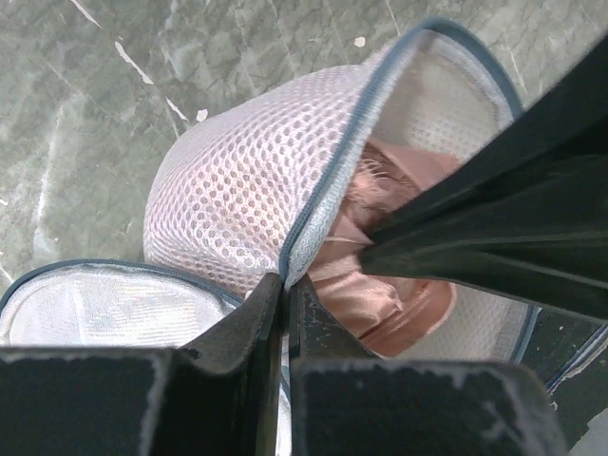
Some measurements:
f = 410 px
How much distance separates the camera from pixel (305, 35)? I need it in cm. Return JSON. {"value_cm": 25.8}
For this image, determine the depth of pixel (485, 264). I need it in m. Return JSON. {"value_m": 0.123}
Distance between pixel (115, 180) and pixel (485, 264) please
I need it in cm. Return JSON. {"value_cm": 21.2}
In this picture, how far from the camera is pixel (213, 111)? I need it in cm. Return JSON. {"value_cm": 25.2}
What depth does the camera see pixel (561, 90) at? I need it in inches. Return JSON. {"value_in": 3.6}
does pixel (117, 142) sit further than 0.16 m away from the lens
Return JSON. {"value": true}
